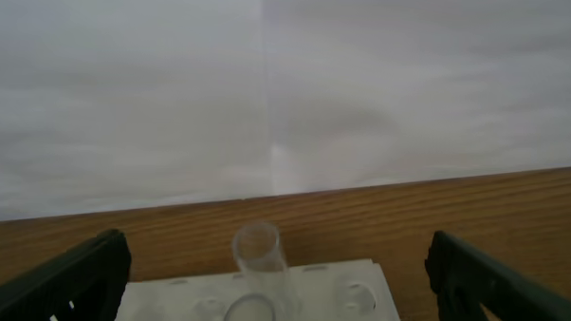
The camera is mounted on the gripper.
<question>Please say if the rack at (349, 292) is on the left or right of the tool.</question>
<answer>right</answer>
<question>What vertical correction in the tool frame aligns the tool tip with the rack at (349, 292)? (Unit: centimeters)</question>
<answer>4.3 centimetres down</answer>
